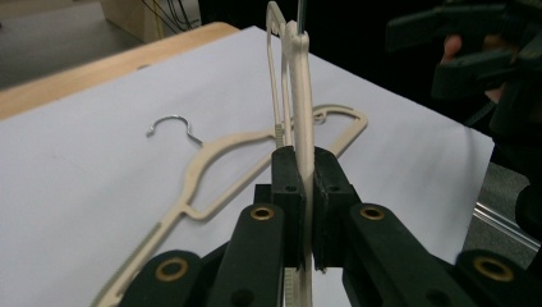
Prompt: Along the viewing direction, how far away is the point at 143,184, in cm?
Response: 29.6 centimeters

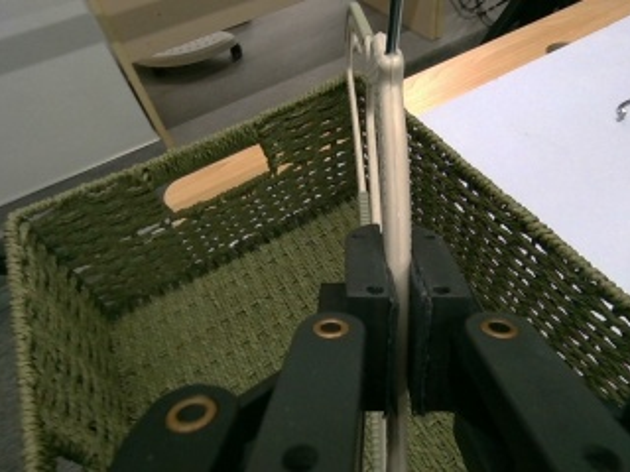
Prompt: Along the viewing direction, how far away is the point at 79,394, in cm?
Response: 24.2 centimeters

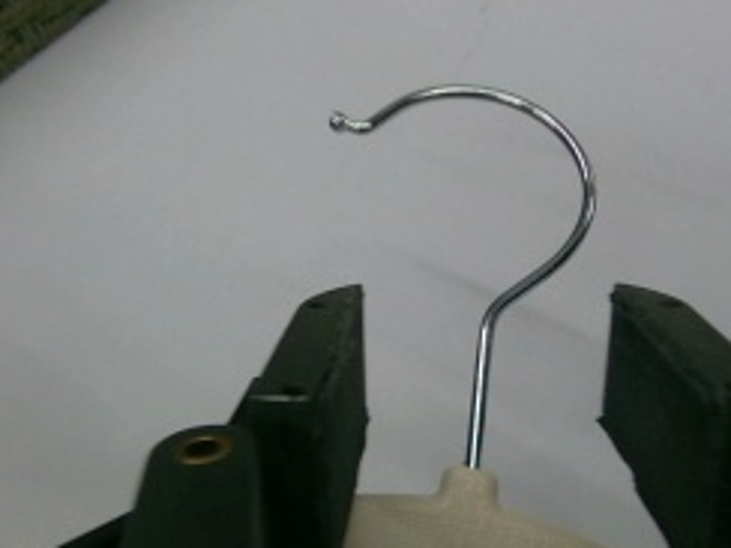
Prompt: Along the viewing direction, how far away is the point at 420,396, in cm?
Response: 16.8 centimeters

